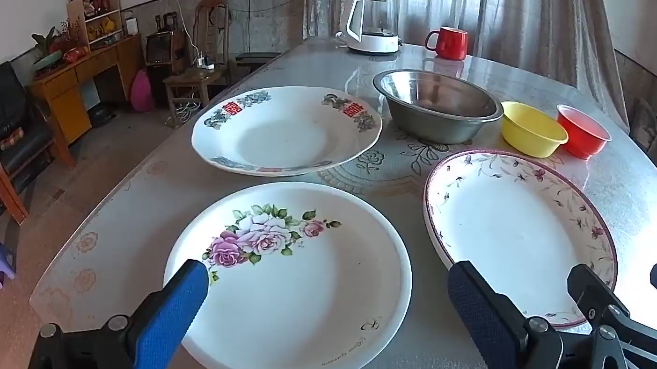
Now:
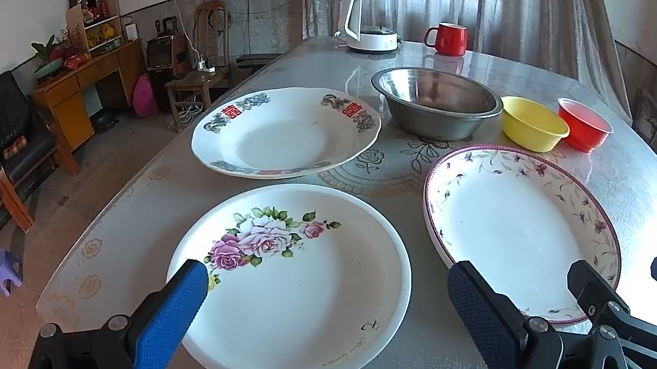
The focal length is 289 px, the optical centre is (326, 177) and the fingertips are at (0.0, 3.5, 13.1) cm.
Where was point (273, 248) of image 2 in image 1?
[272, 246]
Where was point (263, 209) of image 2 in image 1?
[262, 206]
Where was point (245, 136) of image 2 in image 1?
[245, 133]
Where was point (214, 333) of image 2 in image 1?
[211, 330]
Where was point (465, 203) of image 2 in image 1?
[464, 205]
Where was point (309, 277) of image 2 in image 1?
[308, 276]
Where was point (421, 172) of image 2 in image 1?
[421, 173]
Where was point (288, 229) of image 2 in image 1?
[288, 227]
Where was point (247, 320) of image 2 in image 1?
[245, 318]
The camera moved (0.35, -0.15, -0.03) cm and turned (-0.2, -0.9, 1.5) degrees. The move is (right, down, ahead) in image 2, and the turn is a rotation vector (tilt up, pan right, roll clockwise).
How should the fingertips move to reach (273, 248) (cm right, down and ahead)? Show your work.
Same point in image 1: (272, 246)
Lens distortion: small
With the camera's turn undone = (272, 246) rotated by (0.2, 0.9, -1.5) degrees = (279, 246)
Shift in x = 279 - 273 = 6 px, too small to triangulate
Estimated depth ~ 19.5 cm
Right of the camera ~ -3.7 cm
Down from the camera ~ 5.0 cm
From the fingertips = (right, down, depth) - fingertips = (-3.7, 5.0, 19.5) - (0.0, 3.5, 13.1) = (-3.7, 1.5, 6.4) cm
Is that point where the fingertips would close? no
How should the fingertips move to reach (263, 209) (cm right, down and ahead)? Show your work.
Same point in image 1: (262, 206)
Lens distortion: small
With the camera's turn undone = (262, 206) rotated by (0.2, 0.9, -1.5) degrees = (268, 206)
Shift in x = 268 - 263 = 5 px, too small to triangulate
Estimated depth ~ 21.2 cm
Right of the camera = (x - centre x) * depth / focal length = (263 - 326) * 21.2 / 289 = -4.6 cm
Down from the camera = (y - centre y) * depth / focal length = (209 - 177) * 21.2 / 289 = 2.3 cm
From the fingertips = (right, down, depth) - fingertips = (-4.6, 2.3, 21.2) - (0.0, 3.5, 13.1) = (-4.6, -1.2, 8.1) cm
Is that point where the fingertips would close? no
